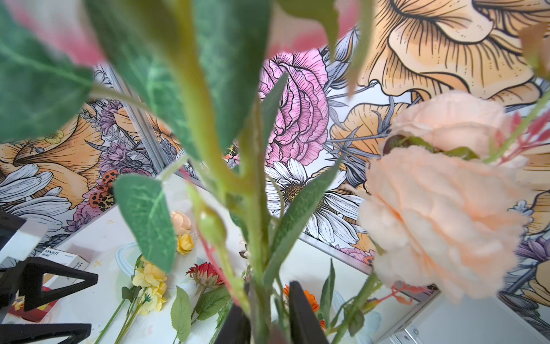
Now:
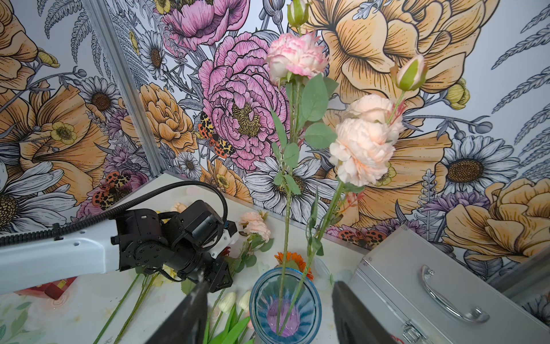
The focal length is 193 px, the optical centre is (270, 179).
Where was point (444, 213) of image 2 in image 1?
[536, 262]
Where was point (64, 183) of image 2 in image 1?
[55, 185]
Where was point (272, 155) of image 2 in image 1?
[282, 160]
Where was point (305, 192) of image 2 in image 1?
[323, 208]
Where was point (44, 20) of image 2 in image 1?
out of view
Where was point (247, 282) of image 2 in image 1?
hidden
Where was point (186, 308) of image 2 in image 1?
on the gripper
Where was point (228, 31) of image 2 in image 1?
out of view
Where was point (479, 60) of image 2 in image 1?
out of view
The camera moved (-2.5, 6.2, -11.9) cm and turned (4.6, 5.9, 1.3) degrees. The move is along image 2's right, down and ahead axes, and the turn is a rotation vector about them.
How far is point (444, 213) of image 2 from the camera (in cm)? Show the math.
Match in image 1: (536, 262)
Lens distortion: small, but non-square pixels can throw off triangulation
Depth ≈ 44.8 cm
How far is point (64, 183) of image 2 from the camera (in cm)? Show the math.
Match in image 1: (55, 185)
Lens distortion: small
Without the rotation = (55, 185) rotated by (-4.6, -5.9, -1.3) degrees = (3, 208)
Disparity in x = 3 - 64 = -61 px
Pixels from centre = 3 - 270 = -267 px
Depth = (focal length · move right - pixels from centre · move ahead) / disparity = (193 · (-2.5) - (-267) · (-11.9)) / (-61) = (-482.5 - 3177.3) / (-61) = -3659.8 / (-61) = 60.0 cm
